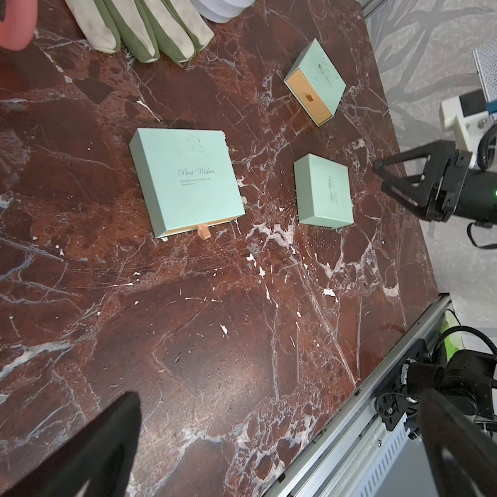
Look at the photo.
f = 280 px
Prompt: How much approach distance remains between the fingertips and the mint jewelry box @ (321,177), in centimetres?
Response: About 35.7 cm.

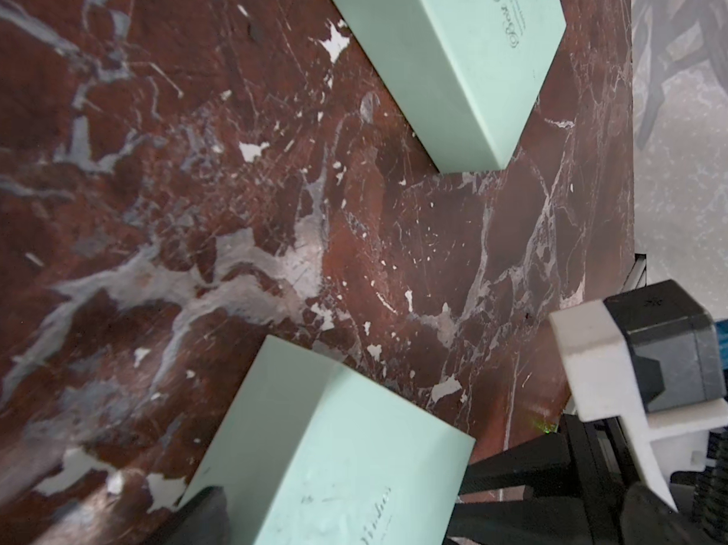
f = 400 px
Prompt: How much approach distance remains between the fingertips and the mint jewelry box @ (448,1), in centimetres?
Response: About 9.3 cm.

